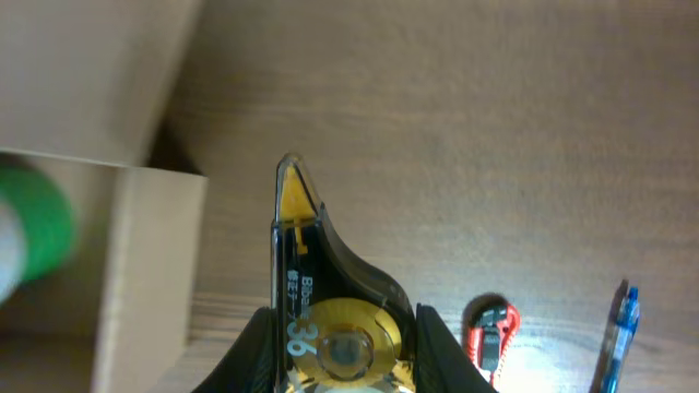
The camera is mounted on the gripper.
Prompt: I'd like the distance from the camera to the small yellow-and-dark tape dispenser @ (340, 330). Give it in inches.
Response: The small yellow-and-dark tape dispenser @ (340, 330) sits about 3.2 inches away.

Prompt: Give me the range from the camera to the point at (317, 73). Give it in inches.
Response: Around 10.7 inches.

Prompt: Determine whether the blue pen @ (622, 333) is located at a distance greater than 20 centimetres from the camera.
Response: Yes.

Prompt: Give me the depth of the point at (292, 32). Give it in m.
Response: Estimated at 0.272 metres.

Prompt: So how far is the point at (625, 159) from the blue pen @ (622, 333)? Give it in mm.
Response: About 140 millimetres.

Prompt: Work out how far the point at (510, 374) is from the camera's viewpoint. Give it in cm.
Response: Somewhere near 28.1 centimetres.

